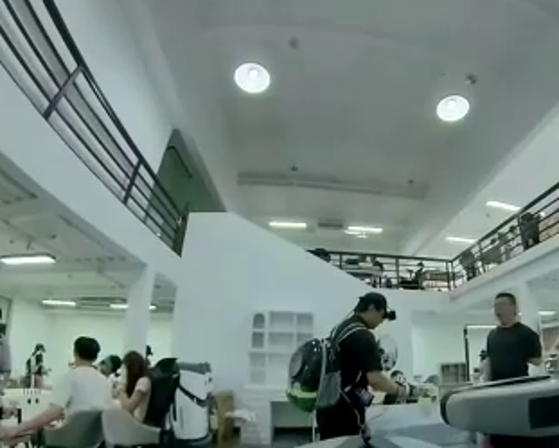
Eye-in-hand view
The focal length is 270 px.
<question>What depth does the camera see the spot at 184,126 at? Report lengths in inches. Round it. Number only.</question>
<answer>213</answer>
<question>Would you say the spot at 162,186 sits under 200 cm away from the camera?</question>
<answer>No.</answer>
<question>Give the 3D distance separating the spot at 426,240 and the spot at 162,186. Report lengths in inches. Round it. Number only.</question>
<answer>301</answer>
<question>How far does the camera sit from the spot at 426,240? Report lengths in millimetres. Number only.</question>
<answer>8214</answer>
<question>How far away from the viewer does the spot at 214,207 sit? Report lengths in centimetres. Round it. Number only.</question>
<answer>862</answer>
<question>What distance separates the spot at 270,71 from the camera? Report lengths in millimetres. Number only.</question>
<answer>5257</answer>
